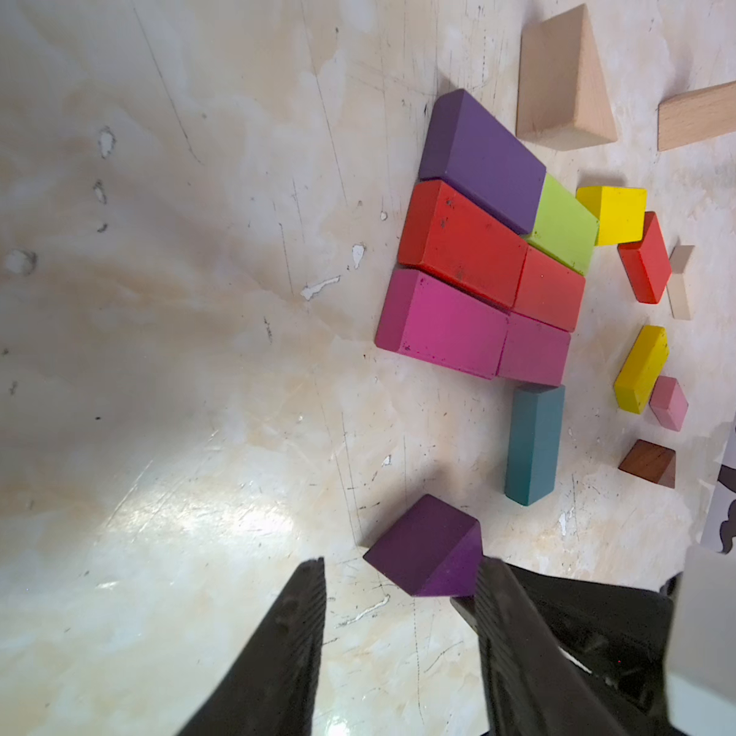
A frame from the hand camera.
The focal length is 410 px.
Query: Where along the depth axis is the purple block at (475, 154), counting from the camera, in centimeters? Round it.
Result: Estimated at 15 centimeters.
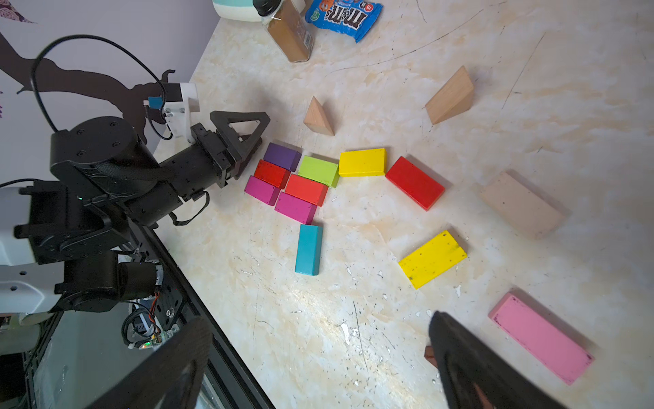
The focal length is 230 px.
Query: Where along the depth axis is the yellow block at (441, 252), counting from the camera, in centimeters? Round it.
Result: Estimated at 24 centimeters.
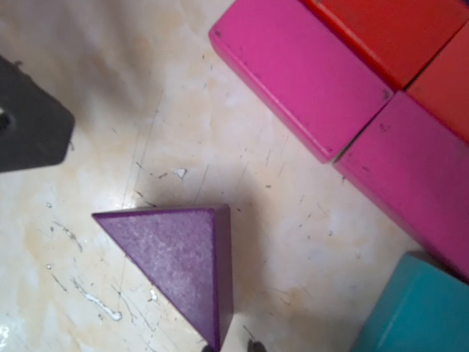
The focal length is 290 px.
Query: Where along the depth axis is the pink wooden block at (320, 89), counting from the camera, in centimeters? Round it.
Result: Estimated at 10 centimeters.
